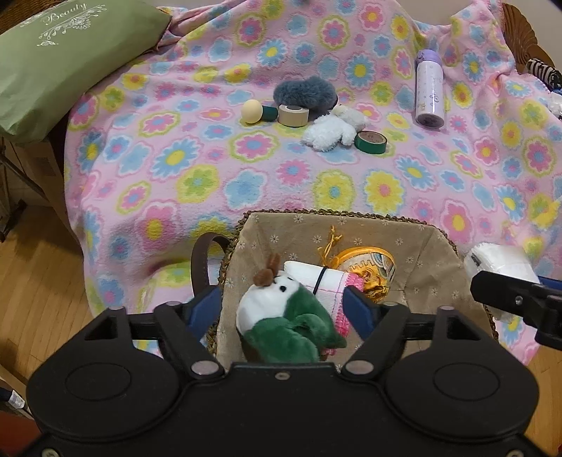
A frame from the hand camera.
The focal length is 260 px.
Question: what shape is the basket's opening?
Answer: it's roughly a rectangle with rounded corners.

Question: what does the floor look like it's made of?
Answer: wood, or something wood-look

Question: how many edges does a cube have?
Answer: 12 edges

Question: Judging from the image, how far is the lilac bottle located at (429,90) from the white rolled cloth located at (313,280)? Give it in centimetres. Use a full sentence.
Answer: Between the lilac bottle located at (429,90) and the white rolled cloth located at (313,280), the distance is 47.3 cm.

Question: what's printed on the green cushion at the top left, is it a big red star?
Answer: no, it's a small dark design

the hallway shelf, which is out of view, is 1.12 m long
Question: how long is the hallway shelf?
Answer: 1.12 m

